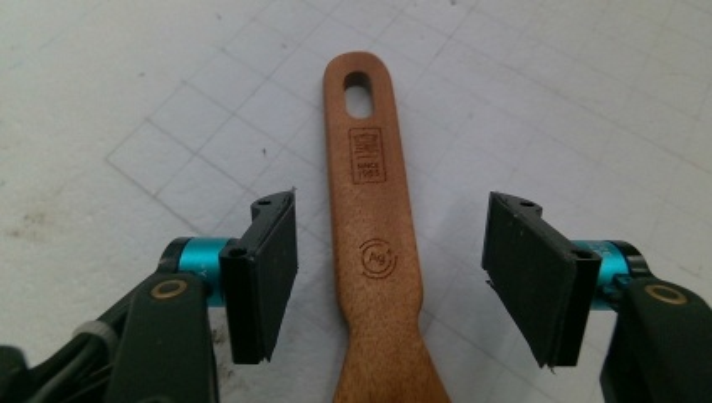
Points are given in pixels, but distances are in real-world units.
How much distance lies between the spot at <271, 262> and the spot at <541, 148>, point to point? 10.8cm.
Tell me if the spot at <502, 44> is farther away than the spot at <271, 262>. Yes.
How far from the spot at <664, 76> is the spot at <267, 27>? 16.2cm.
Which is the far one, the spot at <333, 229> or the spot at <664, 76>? The spot at <664, 76>.
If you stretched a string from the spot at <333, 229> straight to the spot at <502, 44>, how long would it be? 10.6cm.
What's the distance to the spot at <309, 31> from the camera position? 15.0cm.
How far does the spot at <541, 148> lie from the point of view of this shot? 13.2cm.
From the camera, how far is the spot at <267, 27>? 15.0cm.
